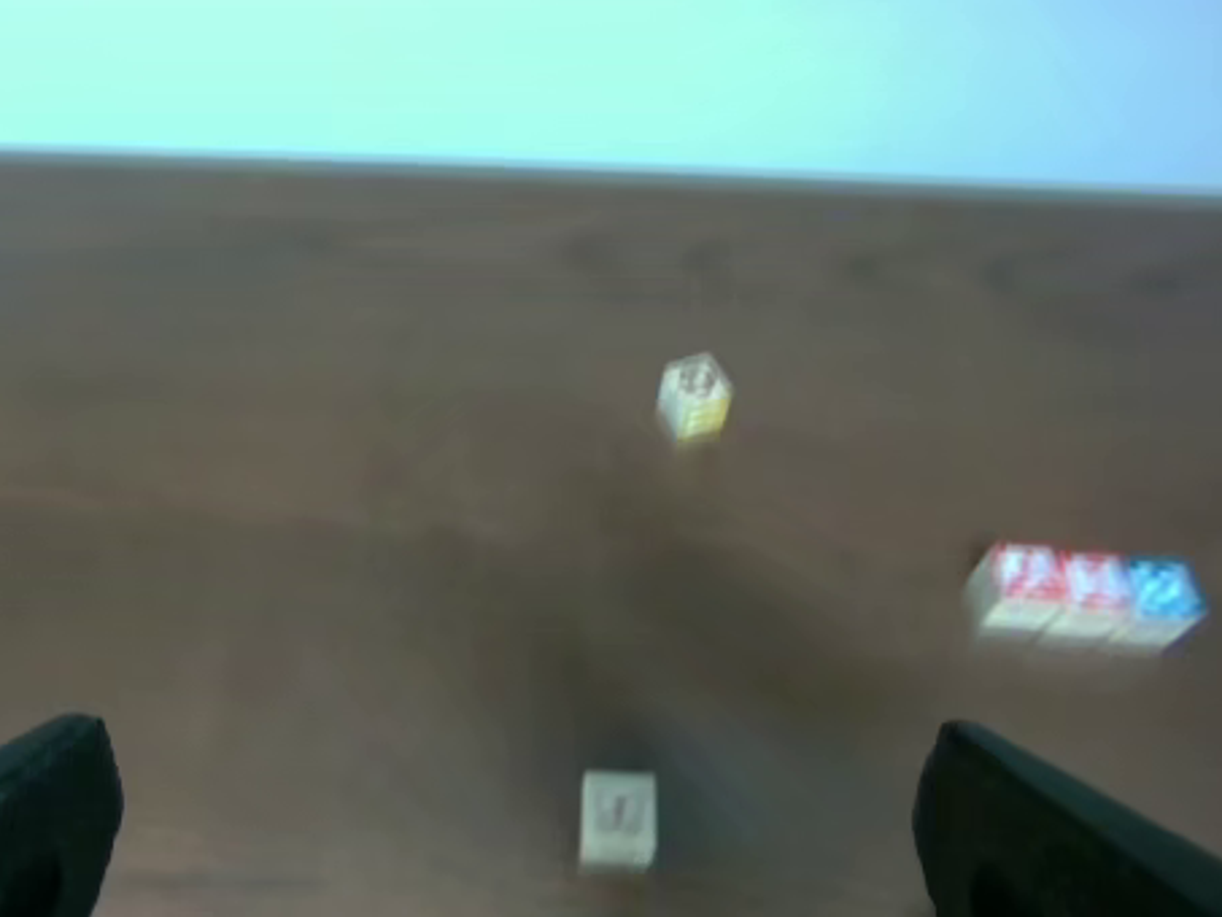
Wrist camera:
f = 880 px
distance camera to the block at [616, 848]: 357 millimeters
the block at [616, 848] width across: 30 millimeters
